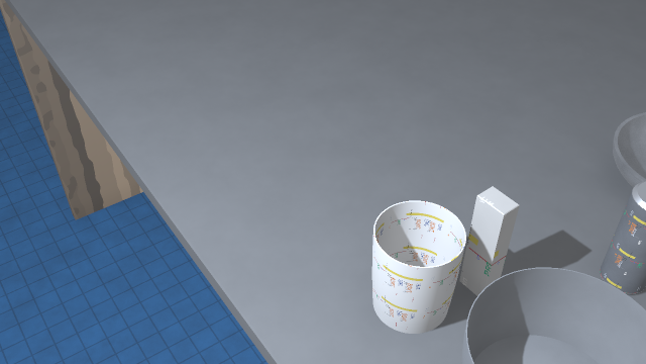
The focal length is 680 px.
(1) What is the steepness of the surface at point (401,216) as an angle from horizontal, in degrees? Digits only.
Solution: 89
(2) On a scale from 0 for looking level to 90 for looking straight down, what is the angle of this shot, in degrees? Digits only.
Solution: 42
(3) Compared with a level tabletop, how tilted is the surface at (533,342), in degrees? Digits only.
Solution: 0
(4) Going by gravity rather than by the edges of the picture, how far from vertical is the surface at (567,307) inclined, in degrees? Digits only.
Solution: 7
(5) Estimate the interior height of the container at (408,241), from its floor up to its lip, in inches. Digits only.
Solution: 4.4
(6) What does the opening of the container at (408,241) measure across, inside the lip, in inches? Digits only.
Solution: 3.6
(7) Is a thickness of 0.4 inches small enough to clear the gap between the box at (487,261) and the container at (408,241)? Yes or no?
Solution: yes
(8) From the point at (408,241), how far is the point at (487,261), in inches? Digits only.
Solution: 3.5
